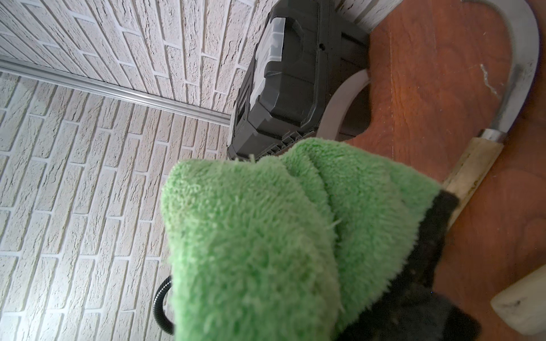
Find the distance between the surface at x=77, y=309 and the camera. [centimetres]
About 57 centimetres
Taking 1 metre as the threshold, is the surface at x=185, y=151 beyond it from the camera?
No
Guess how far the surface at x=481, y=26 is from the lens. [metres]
About 0.19 metres
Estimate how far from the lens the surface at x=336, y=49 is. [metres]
About 0.30 metres
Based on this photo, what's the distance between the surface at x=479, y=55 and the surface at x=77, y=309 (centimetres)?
About 99 centimetres
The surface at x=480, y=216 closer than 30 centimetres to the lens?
Yes
